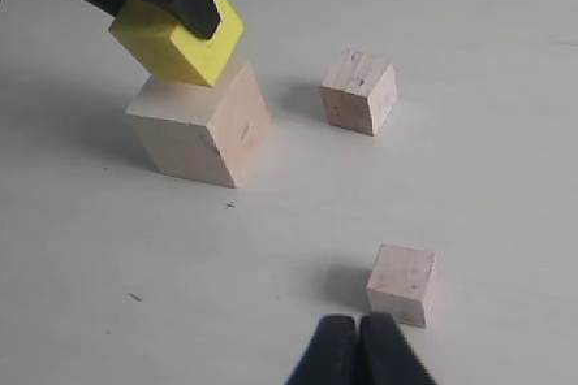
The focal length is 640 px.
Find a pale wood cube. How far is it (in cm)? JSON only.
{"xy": [202, 134], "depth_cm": 50.9}
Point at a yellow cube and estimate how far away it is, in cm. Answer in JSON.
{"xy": [173, 53], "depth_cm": 45.6}
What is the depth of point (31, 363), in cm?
48.3
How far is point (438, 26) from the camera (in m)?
0.651
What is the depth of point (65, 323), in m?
0.501
